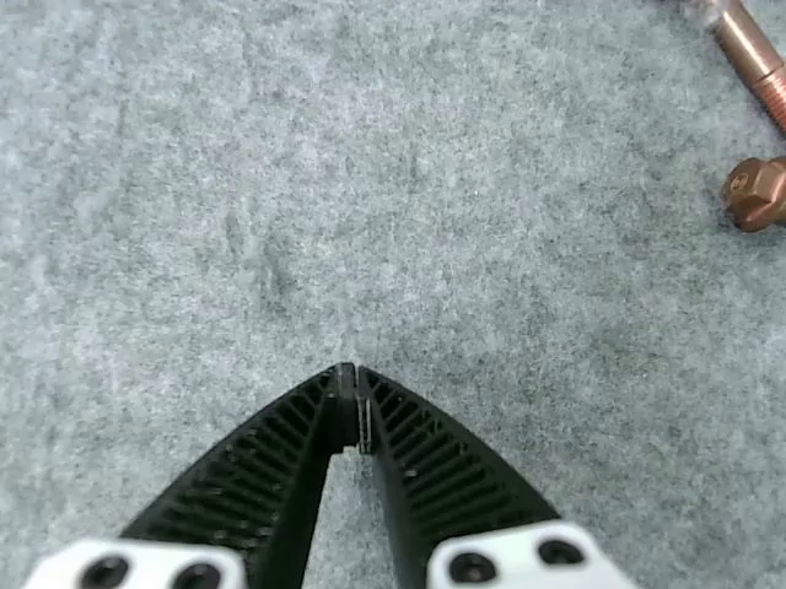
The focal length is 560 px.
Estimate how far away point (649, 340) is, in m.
0.15
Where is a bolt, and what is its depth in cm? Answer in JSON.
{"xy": [754, 196], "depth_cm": 14.3}
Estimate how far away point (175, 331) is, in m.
0.15
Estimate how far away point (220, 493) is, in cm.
9.0
